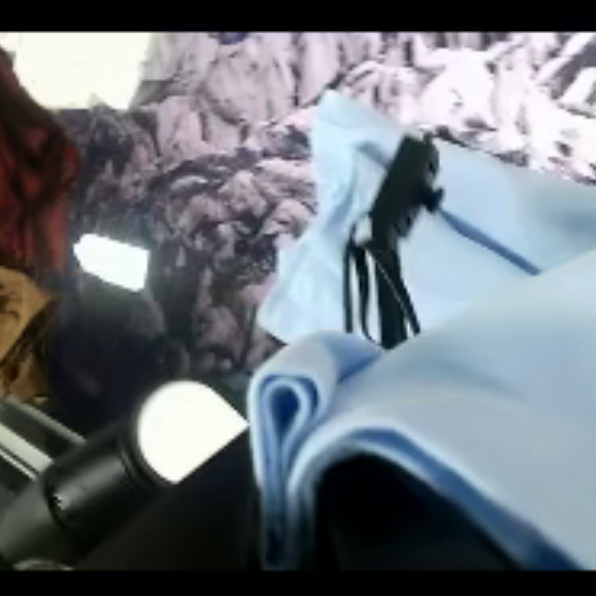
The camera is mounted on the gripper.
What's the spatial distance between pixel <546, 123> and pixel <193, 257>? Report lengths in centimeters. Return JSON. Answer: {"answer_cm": 33.5}
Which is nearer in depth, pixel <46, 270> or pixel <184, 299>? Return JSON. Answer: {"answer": "pixel <184, 299>"}
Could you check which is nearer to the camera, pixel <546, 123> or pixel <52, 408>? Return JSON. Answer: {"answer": "pixel <546, 123>"}
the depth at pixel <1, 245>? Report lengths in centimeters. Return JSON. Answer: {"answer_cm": 83.1}
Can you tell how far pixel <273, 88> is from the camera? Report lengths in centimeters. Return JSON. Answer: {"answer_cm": 60.3}
